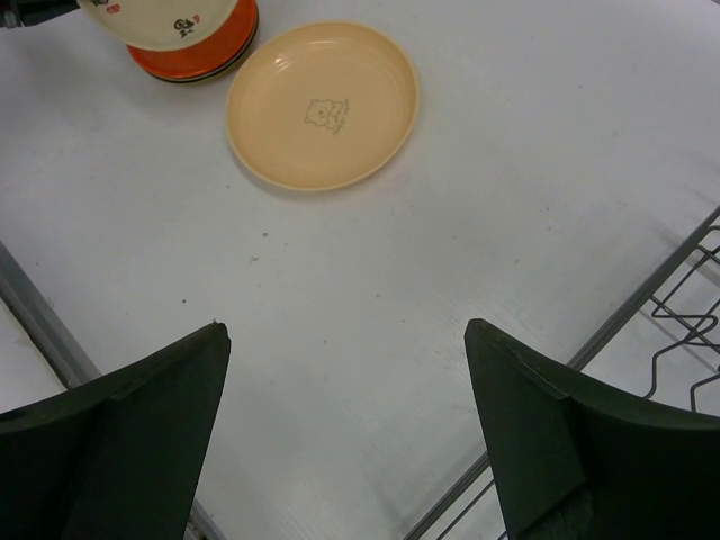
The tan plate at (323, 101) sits 47 centimeters from the camera.
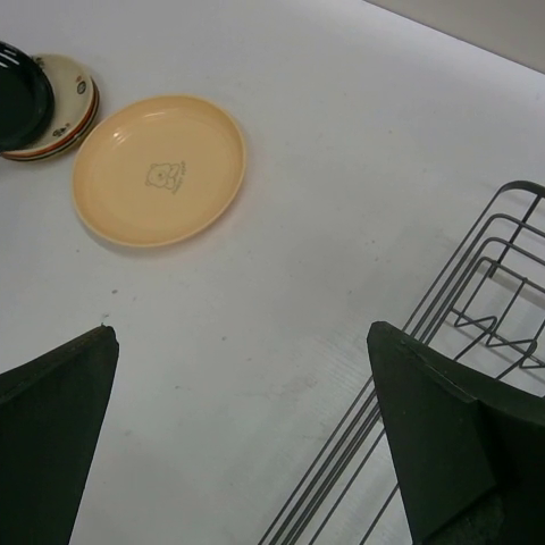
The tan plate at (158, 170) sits 52 centimeters from the camera.
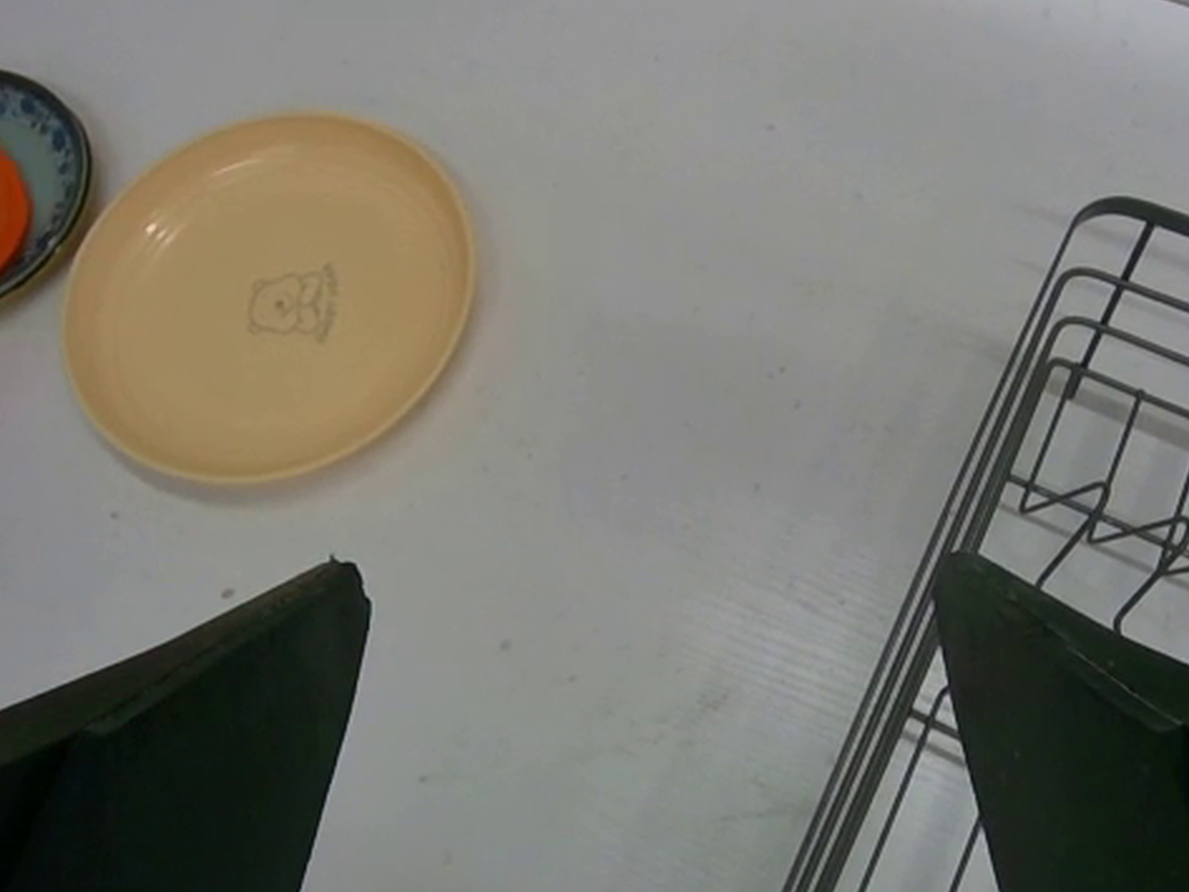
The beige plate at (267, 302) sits 49 centimeters from the camera.
